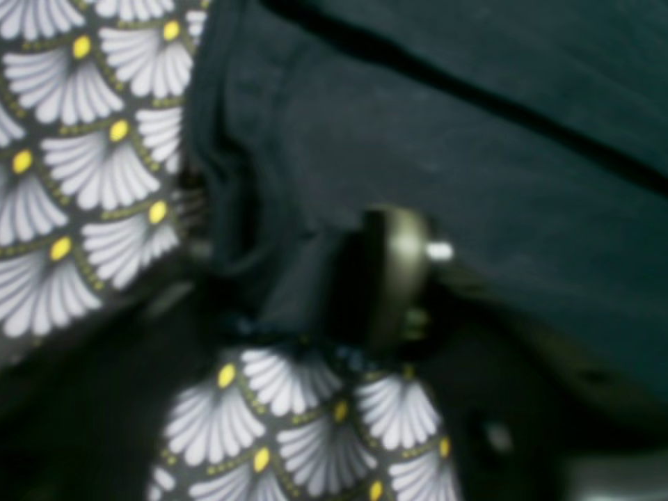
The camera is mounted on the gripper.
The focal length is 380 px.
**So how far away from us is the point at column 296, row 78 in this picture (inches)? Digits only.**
5.1

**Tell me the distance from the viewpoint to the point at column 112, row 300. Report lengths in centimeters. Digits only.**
10.4

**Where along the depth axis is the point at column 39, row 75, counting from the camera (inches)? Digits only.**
4.2

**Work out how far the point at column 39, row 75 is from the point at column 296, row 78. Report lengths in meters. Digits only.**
0.079

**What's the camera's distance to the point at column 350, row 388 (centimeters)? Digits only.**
12.4

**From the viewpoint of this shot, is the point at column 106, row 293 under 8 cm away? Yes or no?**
No

